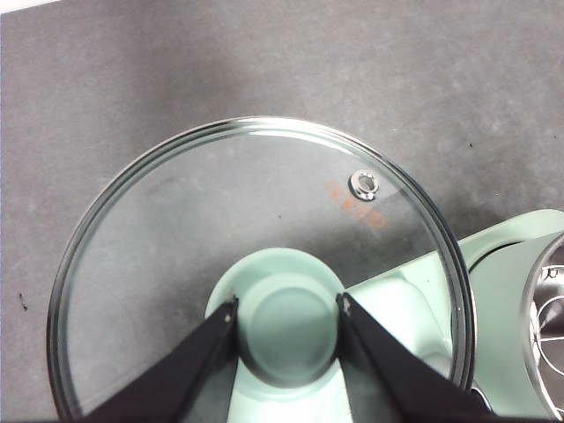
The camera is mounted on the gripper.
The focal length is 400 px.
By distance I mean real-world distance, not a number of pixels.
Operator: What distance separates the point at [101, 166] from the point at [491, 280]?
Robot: Roughly 34.9 centimeters in a straight line.
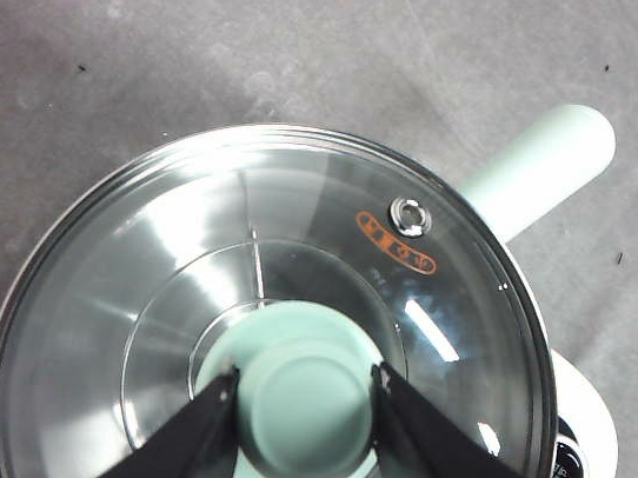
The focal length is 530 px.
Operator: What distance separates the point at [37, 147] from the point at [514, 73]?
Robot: Roughly 28.7 centimeters in a straight line.
